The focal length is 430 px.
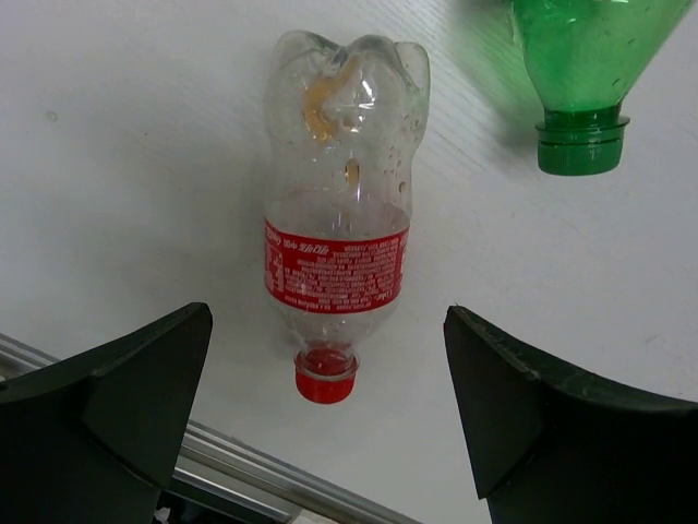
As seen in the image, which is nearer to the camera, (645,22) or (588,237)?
(645,22)

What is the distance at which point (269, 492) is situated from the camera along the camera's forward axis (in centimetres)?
30.0

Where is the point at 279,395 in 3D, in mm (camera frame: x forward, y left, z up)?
(257, 37, -78)

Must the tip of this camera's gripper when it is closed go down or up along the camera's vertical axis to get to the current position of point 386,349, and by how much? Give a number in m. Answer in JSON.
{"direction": "down", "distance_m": 0.031}

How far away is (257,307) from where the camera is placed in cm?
23.0

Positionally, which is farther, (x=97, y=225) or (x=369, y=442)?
(x=369, y=442)

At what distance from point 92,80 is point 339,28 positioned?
10.8cm

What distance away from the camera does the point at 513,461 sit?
9.1cm

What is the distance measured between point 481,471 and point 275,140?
12.3 cm

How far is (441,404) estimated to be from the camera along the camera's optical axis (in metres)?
0.26

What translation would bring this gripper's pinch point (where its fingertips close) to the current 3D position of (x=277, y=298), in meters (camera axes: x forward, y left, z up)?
(0.023, 0.020, 0.004)

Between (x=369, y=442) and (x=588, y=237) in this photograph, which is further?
(x=369, y=442)

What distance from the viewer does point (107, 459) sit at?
0.283 feet

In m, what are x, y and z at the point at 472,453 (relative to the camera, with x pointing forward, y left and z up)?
(0.118, -0.037, -0.052)

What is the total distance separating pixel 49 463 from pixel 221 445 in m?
0.23

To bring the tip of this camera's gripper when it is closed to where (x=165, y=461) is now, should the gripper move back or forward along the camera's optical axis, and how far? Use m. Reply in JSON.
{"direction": "back", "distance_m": 0.035}

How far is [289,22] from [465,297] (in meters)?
0.16

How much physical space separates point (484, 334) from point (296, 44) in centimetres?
10.8

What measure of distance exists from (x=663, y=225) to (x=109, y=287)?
11.37 inches

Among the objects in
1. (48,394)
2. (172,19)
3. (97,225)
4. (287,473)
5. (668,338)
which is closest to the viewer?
(48,394)

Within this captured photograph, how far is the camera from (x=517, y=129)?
0.641 ft

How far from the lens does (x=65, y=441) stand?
74 mm

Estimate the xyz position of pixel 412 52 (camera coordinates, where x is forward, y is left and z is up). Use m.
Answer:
(0.144, -0.024, 0.072)

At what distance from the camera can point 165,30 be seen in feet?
0.57

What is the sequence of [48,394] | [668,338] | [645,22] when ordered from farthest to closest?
[668,338], [645,22], [48,394]

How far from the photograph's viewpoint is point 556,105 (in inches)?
6.24

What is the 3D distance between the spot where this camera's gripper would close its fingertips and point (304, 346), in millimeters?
49
